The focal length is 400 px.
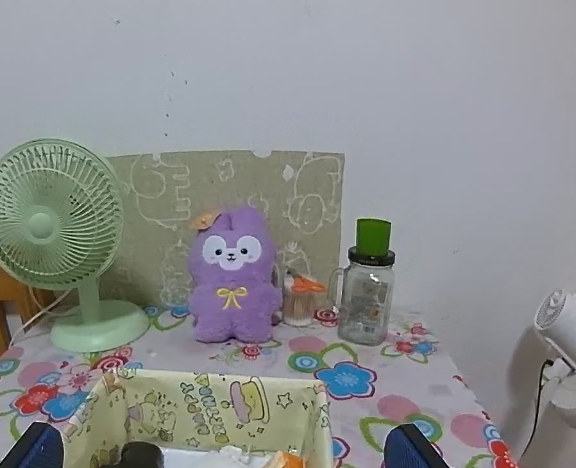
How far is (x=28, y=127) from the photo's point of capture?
61.4cm

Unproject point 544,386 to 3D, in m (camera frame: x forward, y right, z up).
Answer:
(0.614, 0.518, -0.257)

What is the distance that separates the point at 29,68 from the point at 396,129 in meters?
0.678

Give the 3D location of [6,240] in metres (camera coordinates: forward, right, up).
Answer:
(0.436, -0.374, 0.008)

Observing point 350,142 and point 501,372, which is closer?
point 350,142

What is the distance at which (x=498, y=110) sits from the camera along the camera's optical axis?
66.1cm

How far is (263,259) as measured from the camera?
60.8 centimetres

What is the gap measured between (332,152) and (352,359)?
0.340 m

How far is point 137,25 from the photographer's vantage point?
1.955 feet

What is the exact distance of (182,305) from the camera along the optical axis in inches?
27.72

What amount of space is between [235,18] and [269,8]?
0.059 meters

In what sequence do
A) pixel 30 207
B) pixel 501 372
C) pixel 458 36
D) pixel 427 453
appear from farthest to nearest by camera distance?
pixel 501 372
pixel 458 36
pixel 30 207
pixel 427 453

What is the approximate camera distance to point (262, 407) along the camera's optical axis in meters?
0.312

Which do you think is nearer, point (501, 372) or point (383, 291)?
point (383, 291)

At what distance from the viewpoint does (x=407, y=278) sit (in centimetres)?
71.8

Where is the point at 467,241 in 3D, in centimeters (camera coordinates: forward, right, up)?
(71.0, 34.8, 0.0)

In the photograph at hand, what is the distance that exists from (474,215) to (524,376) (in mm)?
420

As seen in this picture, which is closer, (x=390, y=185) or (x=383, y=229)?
(x=383, y=229)

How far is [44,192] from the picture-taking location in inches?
16.98

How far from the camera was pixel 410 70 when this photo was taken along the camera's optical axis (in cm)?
64.3

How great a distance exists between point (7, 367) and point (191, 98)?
525mm

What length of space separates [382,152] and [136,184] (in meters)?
0.431

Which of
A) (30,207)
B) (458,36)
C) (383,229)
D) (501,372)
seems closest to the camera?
(30,207)
